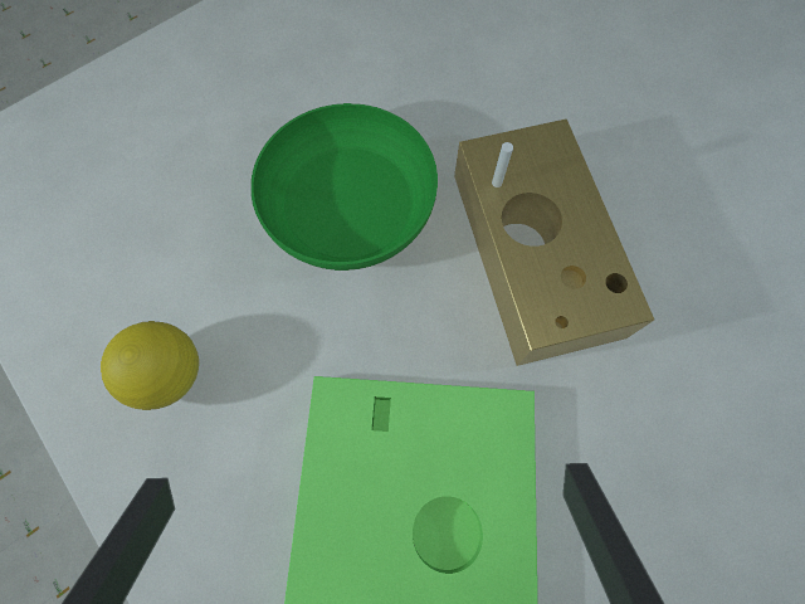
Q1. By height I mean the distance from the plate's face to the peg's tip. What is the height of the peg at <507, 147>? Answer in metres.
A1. ~0.04 m

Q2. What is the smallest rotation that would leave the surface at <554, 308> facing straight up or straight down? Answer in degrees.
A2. ~1 degree

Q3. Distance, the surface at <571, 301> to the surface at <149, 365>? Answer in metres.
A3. ~0.26 m

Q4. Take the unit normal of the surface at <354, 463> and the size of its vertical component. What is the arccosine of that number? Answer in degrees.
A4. ~0 degrees

